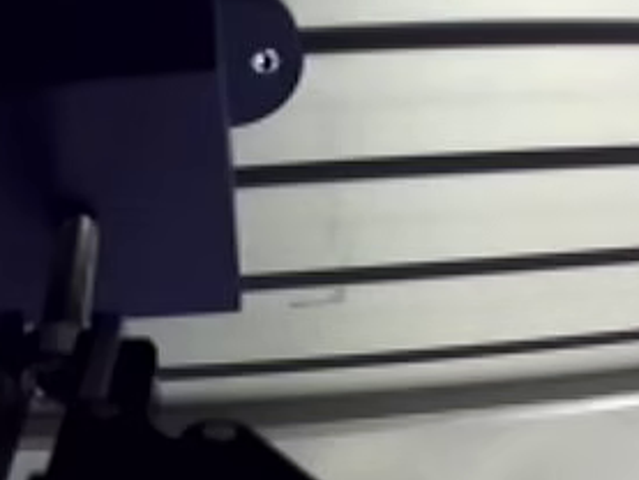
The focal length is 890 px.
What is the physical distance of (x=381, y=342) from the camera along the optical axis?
0.354m

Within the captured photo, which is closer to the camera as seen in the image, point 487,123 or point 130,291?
point 130,291

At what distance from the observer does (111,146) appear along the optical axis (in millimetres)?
189

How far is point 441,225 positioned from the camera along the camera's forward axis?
31.3 cm

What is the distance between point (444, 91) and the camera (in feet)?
0.897

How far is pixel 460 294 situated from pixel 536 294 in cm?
3.2

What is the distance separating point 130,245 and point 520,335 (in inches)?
7.95

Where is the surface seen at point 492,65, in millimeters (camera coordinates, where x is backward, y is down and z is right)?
(-268, -54, 54)

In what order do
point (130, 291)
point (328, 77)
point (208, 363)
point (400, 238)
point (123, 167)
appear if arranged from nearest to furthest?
1. point (123, 167)
2. point (130, 291)
3. point (328, 77)
4. point (400, 238)
5. point (208, 363)

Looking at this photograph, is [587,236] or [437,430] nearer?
[587,236]

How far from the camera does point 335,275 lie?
0.330 m

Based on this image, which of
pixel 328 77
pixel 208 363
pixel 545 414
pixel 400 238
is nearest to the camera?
pixel 328 77

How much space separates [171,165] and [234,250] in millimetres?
30

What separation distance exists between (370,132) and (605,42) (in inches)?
3.23

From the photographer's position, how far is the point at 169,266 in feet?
0.704

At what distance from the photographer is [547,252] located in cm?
33.4

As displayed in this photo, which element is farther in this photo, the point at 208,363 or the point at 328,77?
the point at 208,363

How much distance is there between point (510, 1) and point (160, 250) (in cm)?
12.8

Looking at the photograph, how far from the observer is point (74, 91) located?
0.179 m

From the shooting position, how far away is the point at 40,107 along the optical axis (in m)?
0.180

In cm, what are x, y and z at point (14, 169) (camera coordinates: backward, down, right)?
(-19.0, -1.6, -6.8)

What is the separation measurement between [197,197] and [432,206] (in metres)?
0.125

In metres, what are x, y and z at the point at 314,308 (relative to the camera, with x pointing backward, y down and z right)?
(-0.335, 0.026, -0.002)
